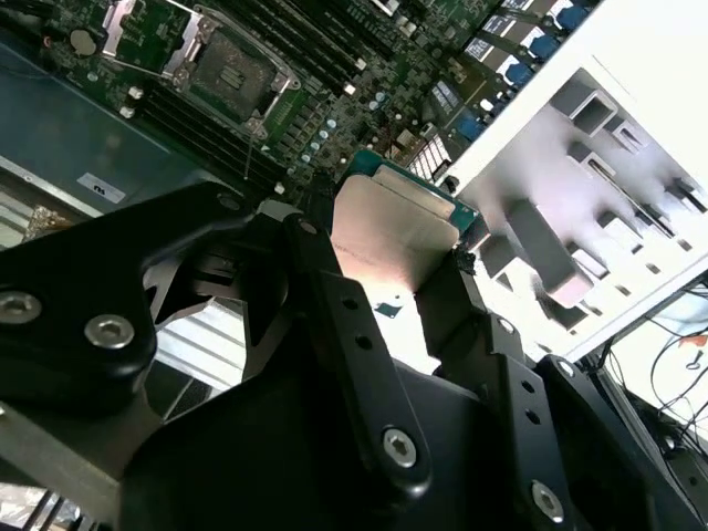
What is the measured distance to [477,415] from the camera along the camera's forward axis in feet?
0.28

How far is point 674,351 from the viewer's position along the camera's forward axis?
1540 millimetres

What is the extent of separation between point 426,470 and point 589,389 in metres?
0.07

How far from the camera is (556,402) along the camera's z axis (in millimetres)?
105

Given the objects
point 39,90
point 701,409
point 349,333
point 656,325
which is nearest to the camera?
point 349,333

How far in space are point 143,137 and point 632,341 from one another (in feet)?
5.46

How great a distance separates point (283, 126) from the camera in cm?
40.2

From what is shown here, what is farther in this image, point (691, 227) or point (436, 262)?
point (691, 227)

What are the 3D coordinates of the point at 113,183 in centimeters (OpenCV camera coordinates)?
(-18.1, -6.1, 33.1)

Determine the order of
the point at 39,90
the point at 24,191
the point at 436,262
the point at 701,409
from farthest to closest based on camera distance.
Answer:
the point at 701,409, the point at 39,90, the point at 24,191, the point at 436,262

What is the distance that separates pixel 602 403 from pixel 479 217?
0.37 m

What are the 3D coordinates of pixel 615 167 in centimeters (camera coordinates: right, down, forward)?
(26.2, -9.5, 43.2)

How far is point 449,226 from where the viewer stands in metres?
0.14

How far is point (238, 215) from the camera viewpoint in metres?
0.10

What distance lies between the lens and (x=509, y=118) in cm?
24.9

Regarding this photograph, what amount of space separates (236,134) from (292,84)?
0.07m

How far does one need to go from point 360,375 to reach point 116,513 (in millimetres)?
37

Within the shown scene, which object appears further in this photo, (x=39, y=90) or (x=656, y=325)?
(x=656, y=325)

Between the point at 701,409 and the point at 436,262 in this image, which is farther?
the point at 701,409

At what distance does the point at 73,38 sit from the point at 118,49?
0.03 meters

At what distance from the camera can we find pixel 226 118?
1.305ft

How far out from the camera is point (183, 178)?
39.5 centimetres

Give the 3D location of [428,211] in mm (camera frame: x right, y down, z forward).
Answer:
(24, -16, 137)
